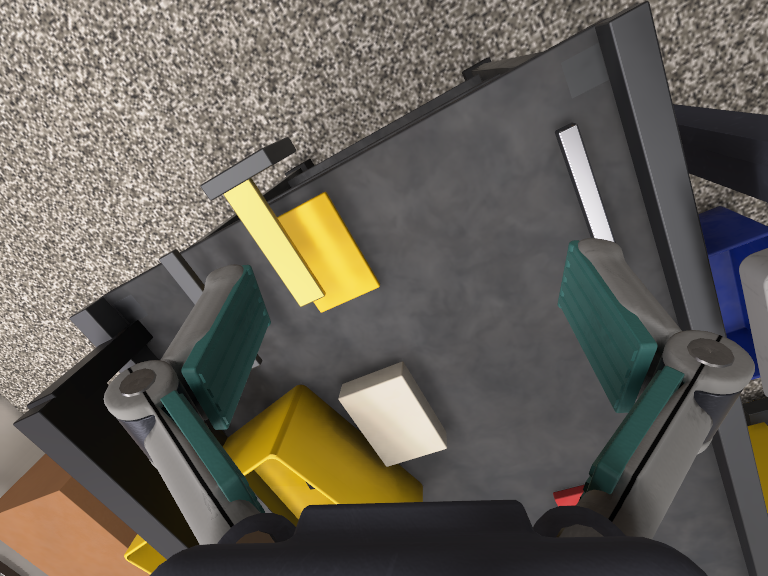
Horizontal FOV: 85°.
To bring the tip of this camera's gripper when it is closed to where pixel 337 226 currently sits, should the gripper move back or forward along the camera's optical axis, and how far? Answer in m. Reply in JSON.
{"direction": "forward", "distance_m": 0.308}

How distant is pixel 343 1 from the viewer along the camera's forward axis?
1.086m

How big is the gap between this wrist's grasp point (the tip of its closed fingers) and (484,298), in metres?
0.356

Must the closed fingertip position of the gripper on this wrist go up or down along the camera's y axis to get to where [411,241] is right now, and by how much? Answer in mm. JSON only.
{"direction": "up", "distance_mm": 48}

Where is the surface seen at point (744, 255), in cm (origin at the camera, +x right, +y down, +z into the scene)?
(102.9, -9.3, 120.3)

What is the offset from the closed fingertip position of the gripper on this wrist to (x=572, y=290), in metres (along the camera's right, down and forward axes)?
(0.048, 0.003, -0.011)

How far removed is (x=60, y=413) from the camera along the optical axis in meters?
0.407

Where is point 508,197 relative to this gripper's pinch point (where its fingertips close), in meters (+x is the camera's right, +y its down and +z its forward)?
(0.117, -0.089, 0.287)

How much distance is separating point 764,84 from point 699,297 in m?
1.088

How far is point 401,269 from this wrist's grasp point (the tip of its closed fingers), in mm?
334

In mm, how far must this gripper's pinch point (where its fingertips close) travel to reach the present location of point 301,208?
327

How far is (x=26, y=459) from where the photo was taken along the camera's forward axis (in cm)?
183.9

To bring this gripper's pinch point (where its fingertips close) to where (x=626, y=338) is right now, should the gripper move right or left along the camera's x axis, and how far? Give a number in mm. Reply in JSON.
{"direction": "right", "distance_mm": 47}

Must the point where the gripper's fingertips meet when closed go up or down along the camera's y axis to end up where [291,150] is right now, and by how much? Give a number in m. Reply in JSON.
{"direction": "up", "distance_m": 0.131}

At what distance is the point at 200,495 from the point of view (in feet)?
0.257

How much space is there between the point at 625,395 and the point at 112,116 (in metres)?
1.557

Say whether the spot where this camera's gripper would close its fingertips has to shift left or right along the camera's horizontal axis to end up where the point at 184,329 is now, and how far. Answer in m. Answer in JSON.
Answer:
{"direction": "left", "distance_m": 0.060}

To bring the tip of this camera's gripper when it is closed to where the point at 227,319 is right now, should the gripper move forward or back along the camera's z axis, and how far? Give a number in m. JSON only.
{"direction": "back", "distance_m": 0.022}

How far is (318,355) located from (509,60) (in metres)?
0.561

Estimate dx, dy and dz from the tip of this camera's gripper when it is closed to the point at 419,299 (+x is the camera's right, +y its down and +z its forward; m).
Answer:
(0.033, 0.015, 0.348)
